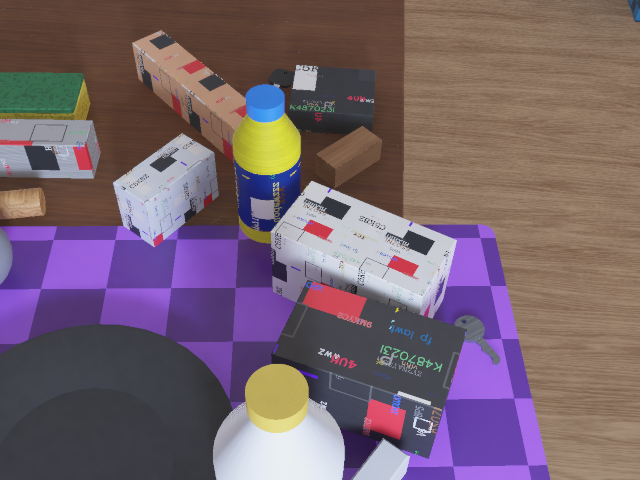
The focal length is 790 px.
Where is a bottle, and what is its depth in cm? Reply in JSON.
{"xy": [265, 162], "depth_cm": 62.4}
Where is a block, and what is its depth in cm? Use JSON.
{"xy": [348, 156], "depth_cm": 73.7}
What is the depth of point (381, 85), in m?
0.849
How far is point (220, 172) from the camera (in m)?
0.756
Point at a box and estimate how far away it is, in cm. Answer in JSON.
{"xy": [359, 252], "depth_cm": 59.2}
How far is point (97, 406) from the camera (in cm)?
58.5
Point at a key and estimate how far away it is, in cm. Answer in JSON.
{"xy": [281, 78], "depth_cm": 84.8}
